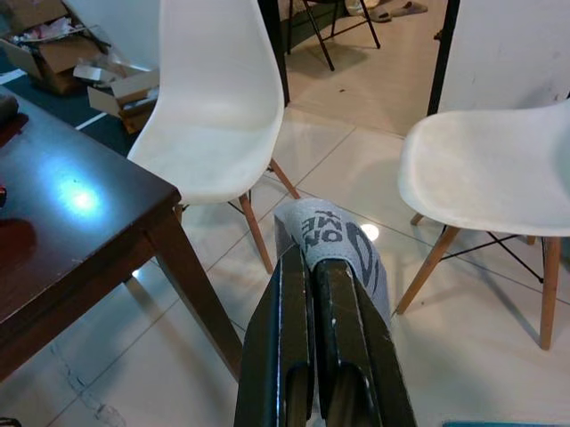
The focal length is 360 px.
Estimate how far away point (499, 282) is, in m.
1.04
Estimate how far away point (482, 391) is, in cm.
84.5
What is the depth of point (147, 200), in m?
0.41
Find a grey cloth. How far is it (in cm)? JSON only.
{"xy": [315, 224], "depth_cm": 10.3}
